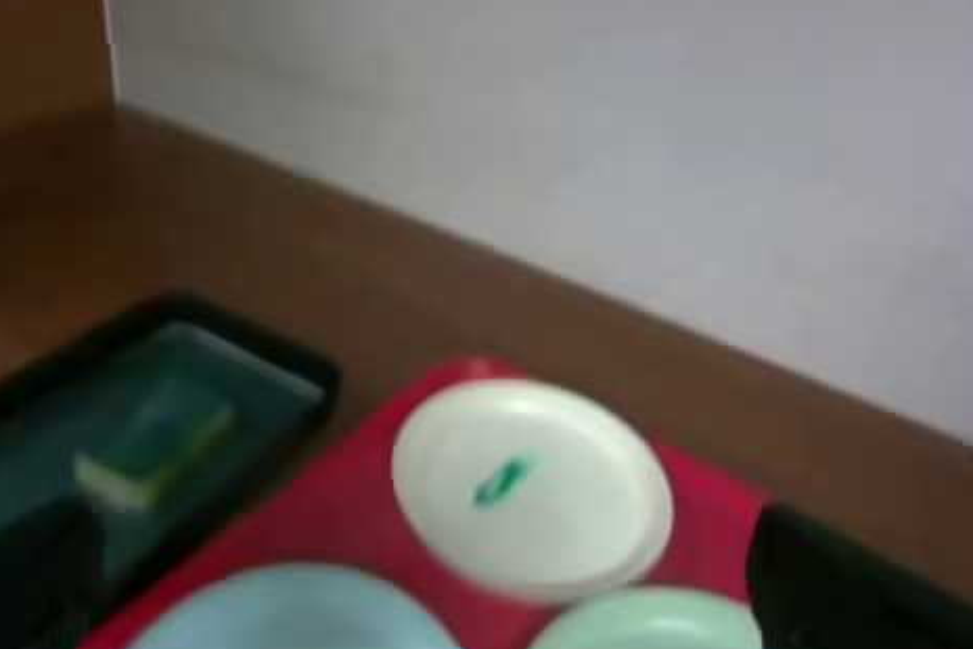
Q1. Give the pixel coordinates of a mint plate. (Use n/a if it's out of view.)
A1. (658, 629)

